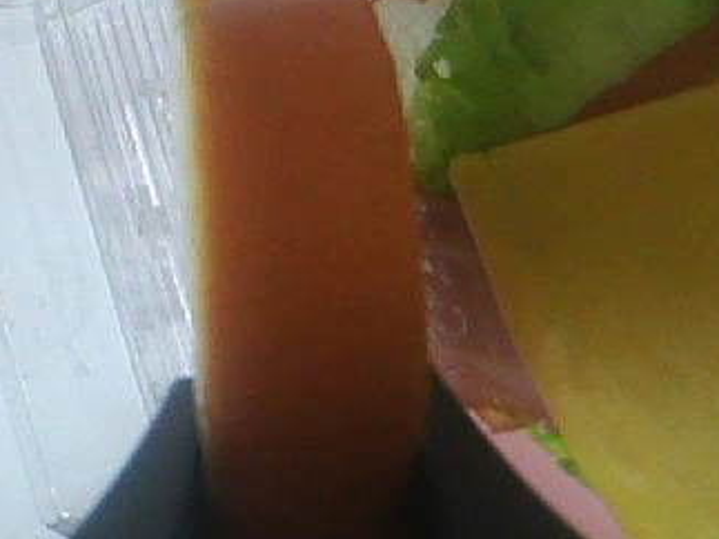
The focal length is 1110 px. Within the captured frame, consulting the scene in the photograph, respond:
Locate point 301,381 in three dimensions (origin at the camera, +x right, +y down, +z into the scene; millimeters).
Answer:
(-5, 9, 93)

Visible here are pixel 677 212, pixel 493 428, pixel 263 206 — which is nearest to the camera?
pixel 263 206

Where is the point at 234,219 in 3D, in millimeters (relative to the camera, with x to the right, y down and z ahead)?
(-10, -4, 92)

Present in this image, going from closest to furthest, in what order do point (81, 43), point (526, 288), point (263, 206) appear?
point (263, 206) < point (526, 288) < point (81, 43)

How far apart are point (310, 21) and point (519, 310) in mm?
123

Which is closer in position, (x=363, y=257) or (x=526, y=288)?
(x=363, y=257)

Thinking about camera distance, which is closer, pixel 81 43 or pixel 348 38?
pixel 348 38

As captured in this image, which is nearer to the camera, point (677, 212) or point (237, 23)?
point (237, 23)

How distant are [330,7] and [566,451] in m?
0.145

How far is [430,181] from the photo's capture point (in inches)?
8.72

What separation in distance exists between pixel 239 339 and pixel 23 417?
0.361 meters

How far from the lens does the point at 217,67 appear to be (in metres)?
0.094

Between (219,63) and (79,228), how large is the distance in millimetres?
361

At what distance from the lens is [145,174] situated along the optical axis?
0.382m

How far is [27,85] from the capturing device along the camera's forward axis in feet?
1.435

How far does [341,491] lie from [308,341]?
13 millimetres

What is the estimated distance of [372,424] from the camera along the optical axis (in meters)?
0.095

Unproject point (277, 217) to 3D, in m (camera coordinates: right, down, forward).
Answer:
(-0.007, -0.004, 0.092)

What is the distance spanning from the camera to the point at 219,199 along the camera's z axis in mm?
92

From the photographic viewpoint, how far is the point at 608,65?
0.184m

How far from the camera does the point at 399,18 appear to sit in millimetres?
228

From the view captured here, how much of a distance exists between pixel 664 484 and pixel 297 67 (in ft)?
0.449

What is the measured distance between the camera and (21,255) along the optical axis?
46.1 cm
